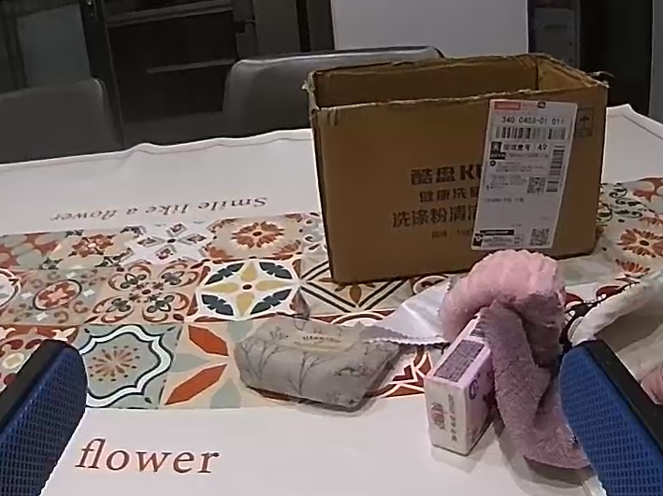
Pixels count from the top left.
Question: length the grey floral pouch at 311,364 please
a. 0.4in b. 1.7in c. 3.7in d. 0.8in
Answer: c.

